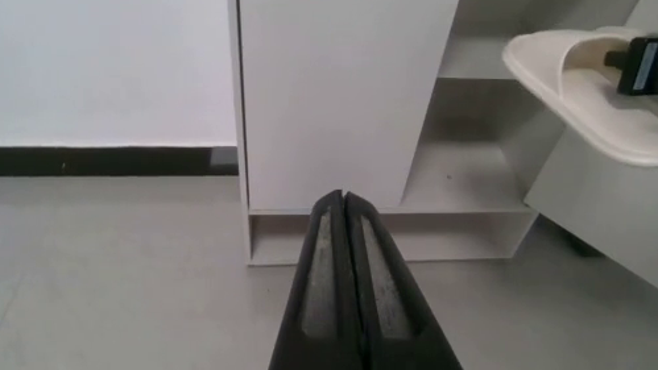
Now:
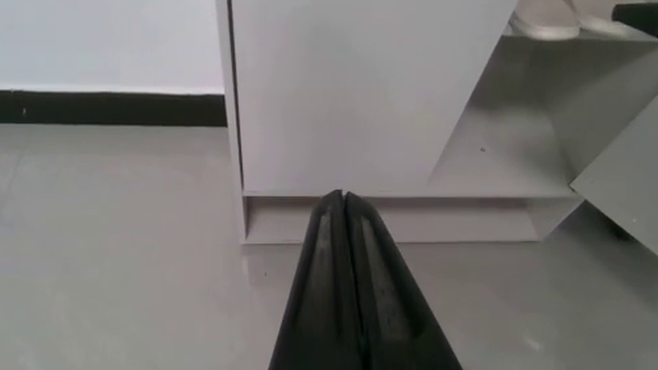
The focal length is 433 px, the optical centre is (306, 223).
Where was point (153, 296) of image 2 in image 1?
[170, 310]
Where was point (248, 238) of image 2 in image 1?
[253, 260]
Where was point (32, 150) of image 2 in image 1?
[67, 197]
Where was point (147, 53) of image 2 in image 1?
[168, 113]
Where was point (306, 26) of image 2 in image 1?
[296, 69]
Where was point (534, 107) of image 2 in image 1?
[489, 143]
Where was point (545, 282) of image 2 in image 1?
[518, 292]
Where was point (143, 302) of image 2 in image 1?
[161, 315]
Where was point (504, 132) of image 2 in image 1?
[465, 162]
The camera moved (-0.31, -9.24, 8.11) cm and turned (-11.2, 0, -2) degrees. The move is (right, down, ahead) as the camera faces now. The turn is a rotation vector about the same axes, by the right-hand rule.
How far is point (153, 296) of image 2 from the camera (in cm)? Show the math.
Same point in image 1: (170, 310)
Lens distortion: small
Corrected for the turn = (170, 310) rotated by (11.2, 0, 2) degrees = (171, 220)
Disparity in y = 220 - 296 = -76 px
Pixels from centre = 220 - 223 = -3 px
Depth = (focal length · move down - pixels from centre · move ahead) / disparity = (433 · (-9.24) - (-3) · 8.11) / (-76) = (-4000.92 - (-24.33)) / (-76) = -3976.59 / (-76) = 52.3 cm
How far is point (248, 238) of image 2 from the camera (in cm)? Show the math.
Same point in image 1: (253, 260)
Lens distortion: small
Corrected for the turn = (253, 260) rotated by (11.2, 0, 2) degrees = (253, 173)
Disparity in y = 173 - 238 = -65 px
Pixels from centre = 173 - 223 = -50 px
Depth = (focal length · move down - pixels from centre · move ahead) / disparity = (433 · (-9.24) - (-50) · 8.11) / (-65) = (-4000.92 - (-405.5)) / (-65) = -3595.42 / (-65) = 55.3 cm
